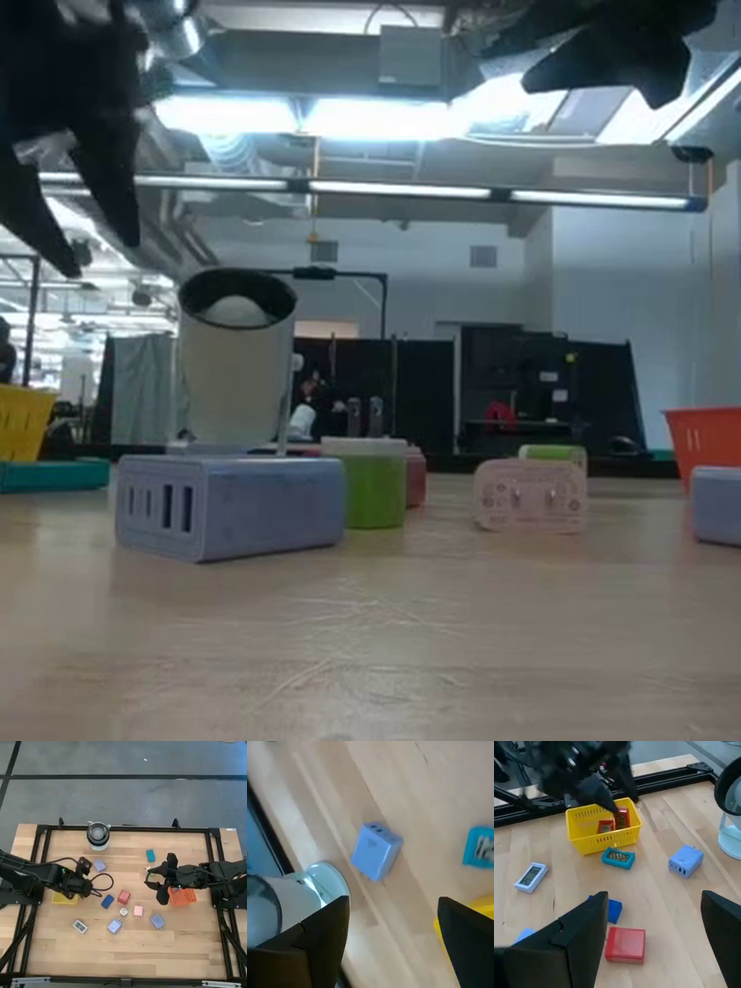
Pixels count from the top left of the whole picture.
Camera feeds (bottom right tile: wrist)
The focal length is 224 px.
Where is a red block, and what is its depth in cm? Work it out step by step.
Location: (626, 945)
Edges: (623, 962), (627, 928)
Size in pixels = √((627 - 623)² + (962 - 928)²) = 34 px
Real size ≈ 4.8 cm
Depth = focal length · real size / size in pixels = 224 · 4.8 / 34 = 31.6 cm
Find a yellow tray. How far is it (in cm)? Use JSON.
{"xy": [596, 836], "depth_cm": 44.4}
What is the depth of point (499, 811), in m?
0.586
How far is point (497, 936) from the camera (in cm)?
36.9
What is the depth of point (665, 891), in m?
0.411
